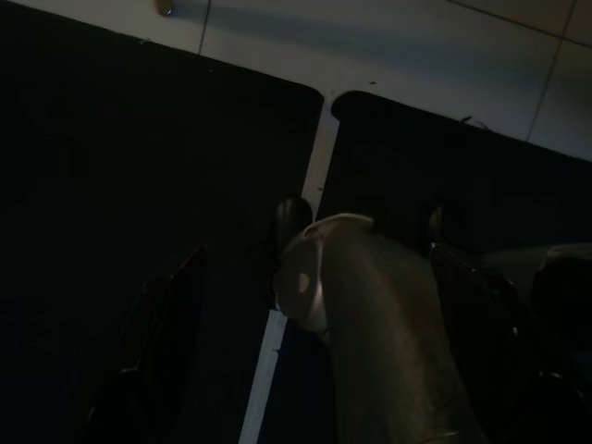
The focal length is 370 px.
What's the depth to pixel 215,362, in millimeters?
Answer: 631 millimeters
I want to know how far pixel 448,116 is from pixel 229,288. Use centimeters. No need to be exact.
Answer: 47 centimeters
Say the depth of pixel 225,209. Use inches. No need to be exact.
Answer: 24 inches
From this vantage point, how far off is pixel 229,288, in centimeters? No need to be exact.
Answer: 62 centimeters
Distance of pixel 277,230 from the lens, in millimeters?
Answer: 613 millimeters
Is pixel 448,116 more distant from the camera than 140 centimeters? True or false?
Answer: false
